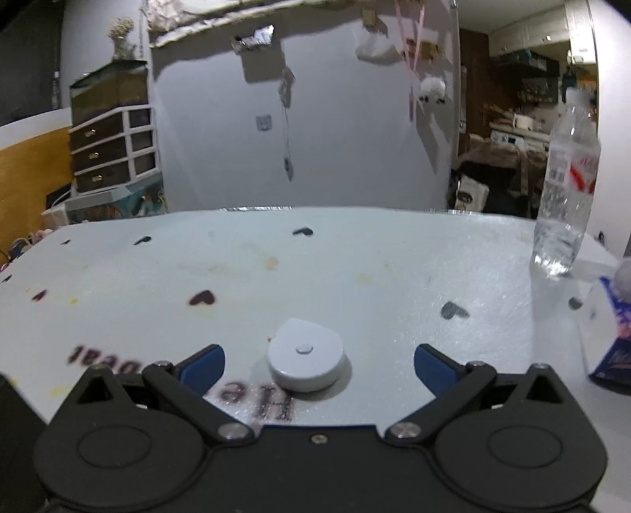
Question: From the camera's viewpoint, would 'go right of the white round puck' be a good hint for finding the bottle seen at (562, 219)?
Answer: yes

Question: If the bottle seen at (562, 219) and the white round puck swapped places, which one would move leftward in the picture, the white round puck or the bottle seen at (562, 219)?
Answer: the bottle

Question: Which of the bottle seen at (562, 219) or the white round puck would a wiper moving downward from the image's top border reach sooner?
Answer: the bottle

